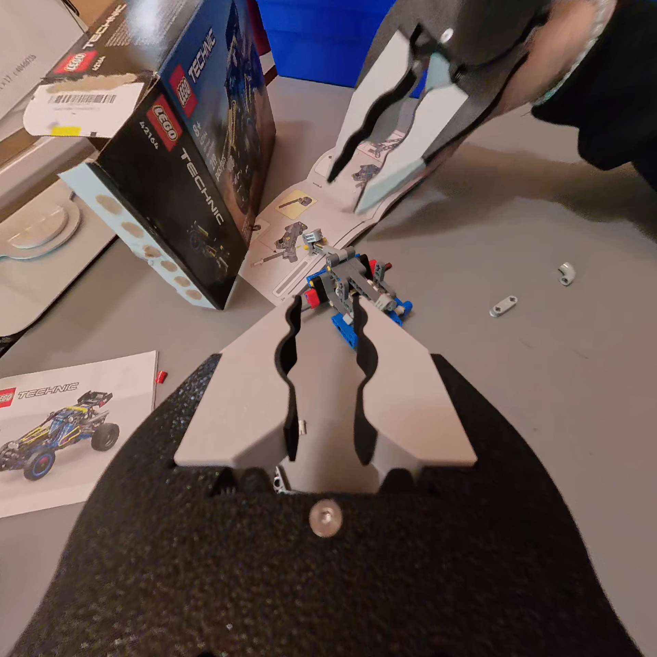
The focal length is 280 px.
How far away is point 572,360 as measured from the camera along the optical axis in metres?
0.210

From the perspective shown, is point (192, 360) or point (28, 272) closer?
point (192, 360)

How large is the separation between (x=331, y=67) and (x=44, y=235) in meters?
0.406

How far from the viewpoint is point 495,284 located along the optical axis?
0.242 meters

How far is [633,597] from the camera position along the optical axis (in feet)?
0.503

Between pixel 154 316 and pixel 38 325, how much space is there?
4.35 inches

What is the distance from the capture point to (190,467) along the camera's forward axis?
62 mm

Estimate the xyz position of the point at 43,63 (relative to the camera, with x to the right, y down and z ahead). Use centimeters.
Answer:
(-19.9, -18.5, 19.2)

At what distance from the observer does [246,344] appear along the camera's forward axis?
100 mm

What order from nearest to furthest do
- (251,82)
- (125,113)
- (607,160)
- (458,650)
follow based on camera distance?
(458,650) → (125,113) → (607,160) → (251,82)

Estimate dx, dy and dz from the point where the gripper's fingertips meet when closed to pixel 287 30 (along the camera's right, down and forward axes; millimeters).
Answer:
(-53, -372, 204)

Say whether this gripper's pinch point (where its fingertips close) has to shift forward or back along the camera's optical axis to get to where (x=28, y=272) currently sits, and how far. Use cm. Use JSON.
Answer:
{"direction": "forward", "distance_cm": 12.7}

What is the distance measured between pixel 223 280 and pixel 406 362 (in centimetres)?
19.5

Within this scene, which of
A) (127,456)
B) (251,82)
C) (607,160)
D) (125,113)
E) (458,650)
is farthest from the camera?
(251,82)

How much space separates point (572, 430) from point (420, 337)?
0.118m

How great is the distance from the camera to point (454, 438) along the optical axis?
6.8cm

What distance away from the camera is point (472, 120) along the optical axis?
17.6cm

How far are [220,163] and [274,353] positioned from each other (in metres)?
0.192

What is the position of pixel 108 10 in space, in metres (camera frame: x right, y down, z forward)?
(-0.149, -0.215, 0.187)

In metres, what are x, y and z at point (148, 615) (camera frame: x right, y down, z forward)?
(-0.026, 0.041, 0.040)

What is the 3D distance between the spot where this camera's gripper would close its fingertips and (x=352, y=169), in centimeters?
22.0

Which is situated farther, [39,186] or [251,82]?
[251,82]

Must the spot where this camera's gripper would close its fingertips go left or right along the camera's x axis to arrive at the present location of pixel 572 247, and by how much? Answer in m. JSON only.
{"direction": "right", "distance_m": 0.223}

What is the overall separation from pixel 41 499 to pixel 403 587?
0.888 feet

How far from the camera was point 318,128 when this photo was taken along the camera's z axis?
0.354 m

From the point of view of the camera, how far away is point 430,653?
3.7cm
